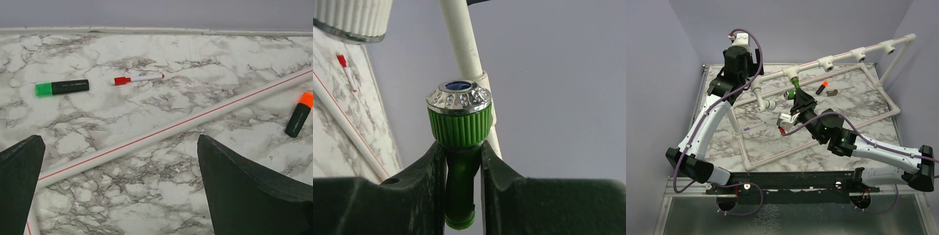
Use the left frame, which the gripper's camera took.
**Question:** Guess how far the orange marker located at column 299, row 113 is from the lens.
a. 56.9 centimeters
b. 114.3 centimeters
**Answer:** a

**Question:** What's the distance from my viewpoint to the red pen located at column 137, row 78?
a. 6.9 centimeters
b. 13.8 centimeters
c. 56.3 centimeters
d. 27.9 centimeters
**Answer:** c

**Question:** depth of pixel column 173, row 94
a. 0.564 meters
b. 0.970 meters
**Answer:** a

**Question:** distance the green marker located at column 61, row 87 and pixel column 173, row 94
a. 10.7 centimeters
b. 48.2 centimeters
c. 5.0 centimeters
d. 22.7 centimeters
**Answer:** d

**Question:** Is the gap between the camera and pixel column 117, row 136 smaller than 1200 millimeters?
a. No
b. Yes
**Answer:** b

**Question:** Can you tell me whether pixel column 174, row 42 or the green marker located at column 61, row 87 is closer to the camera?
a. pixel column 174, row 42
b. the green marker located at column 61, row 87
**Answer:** b

